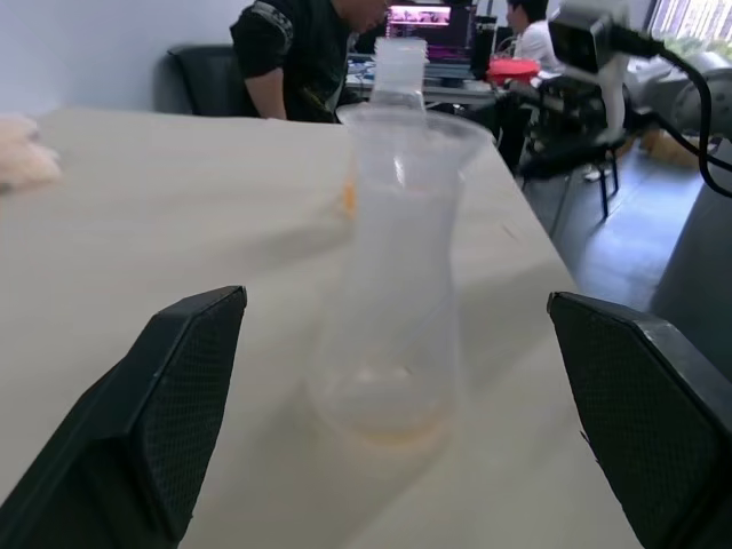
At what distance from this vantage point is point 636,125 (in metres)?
0.372

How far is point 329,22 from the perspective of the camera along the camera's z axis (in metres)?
0.961

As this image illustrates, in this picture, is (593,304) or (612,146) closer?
(593,304)

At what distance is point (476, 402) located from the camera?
0.229 m

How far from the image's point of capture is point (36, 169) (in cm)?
44.5

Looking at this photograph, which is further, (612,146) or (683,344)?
(612,146)

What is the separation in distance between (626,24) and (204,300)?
13.25 inches

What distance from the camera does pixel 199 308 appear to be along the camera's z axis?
7.8cm

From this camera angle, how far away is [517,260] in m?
0.368

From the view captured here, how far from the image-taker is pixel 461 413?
222 mm

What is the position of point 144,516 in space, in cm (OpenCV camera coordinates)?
(-3.0, 3.3, 6.1)

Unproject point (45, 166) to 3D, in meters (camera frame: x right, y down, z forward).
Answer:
(-0.325, -0.111, 0.452)

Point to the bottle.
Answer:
(391, 310)

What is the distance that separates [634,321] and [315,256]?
29.2 cm

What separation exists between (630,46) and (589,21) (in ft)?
0.106

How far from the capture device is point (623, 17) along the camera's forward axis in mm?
292

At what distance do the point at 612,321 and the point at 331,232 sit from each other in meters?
0.327
